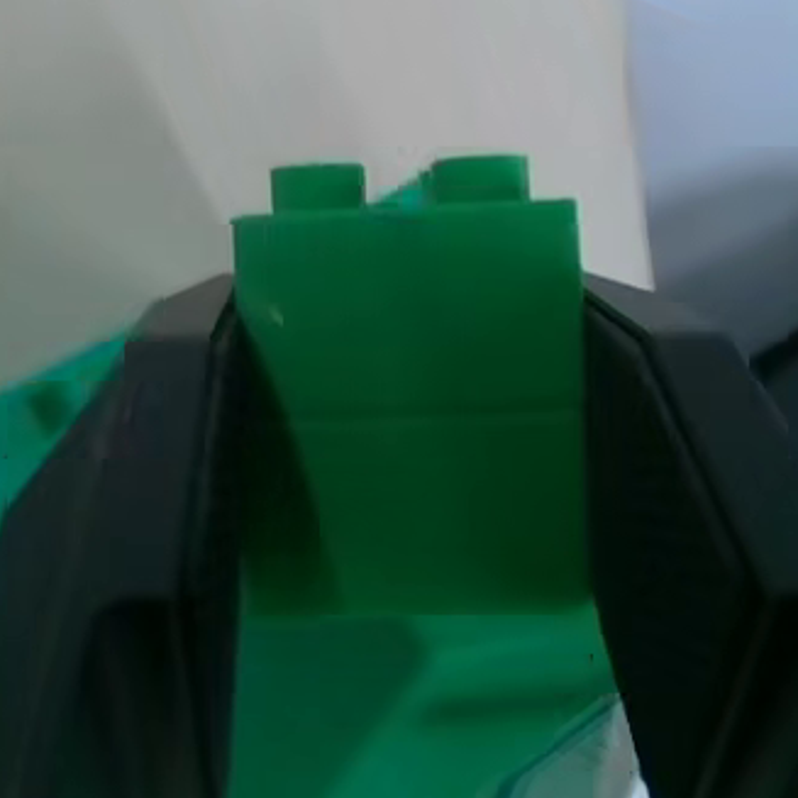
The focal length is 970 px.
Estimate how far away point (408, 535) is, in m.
0.081
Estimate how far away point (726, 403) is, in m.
0.065
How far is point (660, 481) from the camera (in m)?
0.065
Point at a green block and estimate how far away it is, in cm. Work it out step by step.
Position in the image: (413, 464)
Edge pixels: (405, 209), (420, 612)
Apparent size = sqrt((420 - 405)^2 + (612 - 209)^2) = 403 px
True size: about 3.5 cm
Depth = focal length * true size / apparent size = 970 * 3.5 / 403 = 8.4 cm
